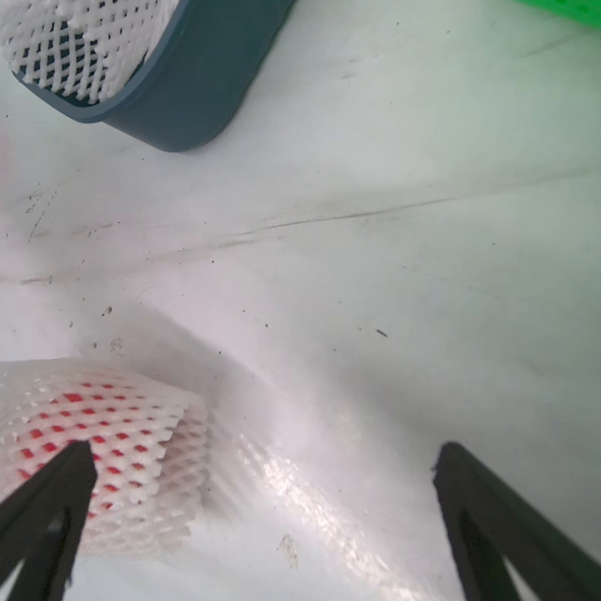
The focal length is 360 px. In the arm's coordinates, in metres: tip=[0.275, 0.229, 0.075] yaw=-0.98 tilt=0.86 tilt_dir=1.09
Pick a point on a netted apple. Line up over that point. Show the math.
Netted apple: at (121, 419)
Spot straight below the gripper: (341, 435)
Offset right in the picture ≈ -0.091 m
Offset up in the picture ≈ 0.003 m
Picture right, in the arm's axes = (cos(yaw), sin(yaw)) = (cos(-0.98), sin(-0.98)) = (0.557, -0.830)
Picture up, in the arm's axes = (-sin(yaw), cos(yaw)) = (0.830, 0.557)
Move = offset right × picture right + offset up × picture up = -0.091 × (0.557, -0.830) + 0.003 × (0.830, 0.557) = (-0.048, 0.077) m
Target = tip + move = (0.275, 0.229) + (-0.048, 0.077) = (0.227, 0.306) m
Length of the move = √((-0.048)² + 0.077²) = 0.091 m
Lined up to begin with (within 0.02 m)? 0.091 ≥ 0.02, so no
